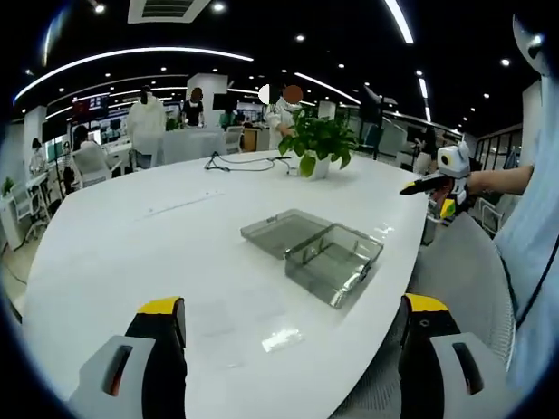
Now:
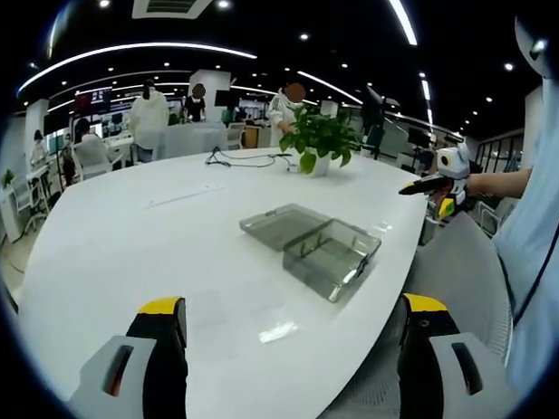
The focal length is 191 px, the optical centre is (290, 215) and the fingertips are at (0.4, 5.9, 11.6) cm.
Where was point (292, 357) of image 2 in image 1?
[296, 363]
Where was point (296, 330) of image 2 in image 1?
[300, 338]
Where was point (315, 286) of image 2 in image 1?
[318, 292]
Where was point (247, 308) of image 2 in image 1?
[250, 316]
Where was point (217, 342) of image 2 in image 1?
[220, 351]
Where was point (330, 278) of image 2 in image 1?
[332, 284]
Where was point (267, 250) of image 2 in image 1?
[269, 257]
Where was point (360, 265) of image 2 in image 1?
[363, 270]
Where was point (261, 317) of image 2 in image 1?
[264, 325]
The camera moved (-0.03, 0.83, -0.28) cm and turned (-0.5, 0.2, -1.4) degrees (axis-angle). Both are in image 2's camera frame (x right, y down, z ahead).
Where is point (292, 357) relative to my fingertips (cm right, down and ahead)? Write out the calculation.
Match in image 1: (296, 363)
Lens distortion: too large to triangulate
Depth ≈ 17.8 cm
Right of the camera ≈ 0.2 cm
Down from the camera ≈ 16.6 cm
Offset = (right, down, depth) - fingertips = (0.2, 16.6, 17.8) - (0.4, 5.9, 11.6) = (-0.2, 10.7, 6.2) cm
Between the fingers? no
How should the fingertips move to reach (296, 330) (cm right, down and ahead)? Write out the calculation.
Match in image 1: (300, 338)
Lens distortion: too large to triangulate
Depth ≈ 21.3 cm
Right of the camera ≈ 0.8 cm
Down from the camera ≈ 14.9 cm
Offset = (right, down, depth) - fingertips = (0.8, 14.9, 21.3) - (0.4, 5.9, 11.6) = (0.4, 9.0, 9.7) cm
Between the fingers? no
